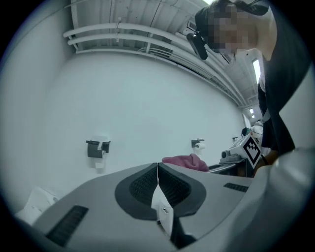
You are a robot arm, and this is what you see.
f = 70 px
Measure the pink cloth at pixel 185,161 to the wall holder at pixel 98,147, straight line.
~61.5 cm
Tell me how far into the scene the pink cloth at pixel 185,161 sits, measured from the camera.
~14.7 cm
Quick one: depth of pixel 212,66?
~108.9 cm
Between pixel 145,130 and the wall holder at pixel 98,147, which is further from where the shot was taken?
pixel 145,130
distance from camera to pixel 133,100?
~79.3 cm
Find the distance between pixel 133,100 and pixel 157,58.
~98.0 cm
For pixel 203,79 and pixel 157,58, whose distance to the camera is larger?
pixel 203,79
